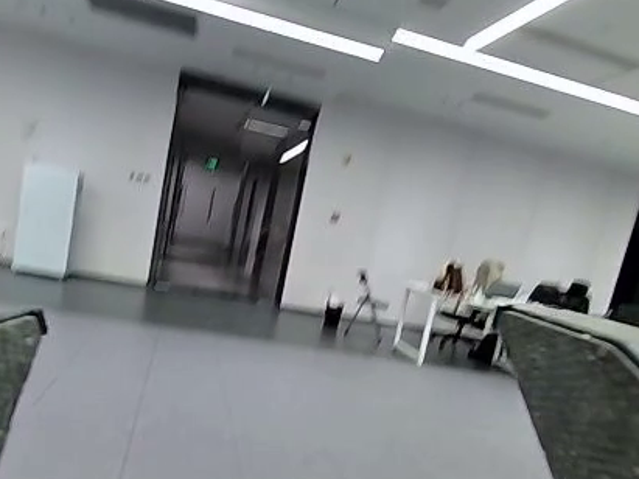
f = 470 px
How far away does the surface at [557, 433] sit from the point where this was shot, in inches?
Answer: 3.0 in
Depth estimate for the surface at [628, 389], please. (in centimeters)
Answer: 6.2 cm
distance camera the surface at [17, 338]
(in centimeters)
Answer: 8.4 cm
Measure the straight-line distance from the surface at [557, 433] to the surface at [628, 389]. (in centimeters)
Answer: 1.9 cm
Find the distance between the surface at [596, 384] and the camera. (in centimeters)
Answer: 6.8 cm
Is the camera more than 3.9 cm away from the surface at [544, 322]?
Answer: yes
